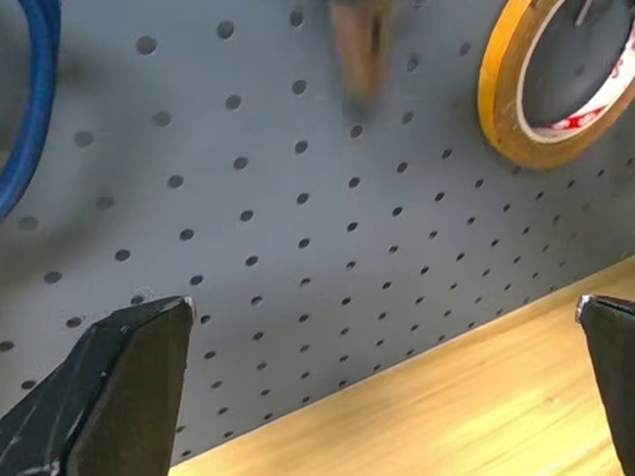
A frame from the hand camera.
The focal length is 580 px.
Tell me which of the point at (519, 65) and the point at (151, 424) is more distant from the lens. -> point at (519, 65)
Tell me the distance between the camera and the point at (145, 352). I need it in cm. -> 8.3
What depth does the camera see the point at (427, 104) at in cm? -> 23.5
Is the point at (599, 151) more in the foreground than the point at (295, 223)? Return a boolean. -> false
What depth would a depth sensor at the camera report for the point at (575, 31) in cm? -> 24.2
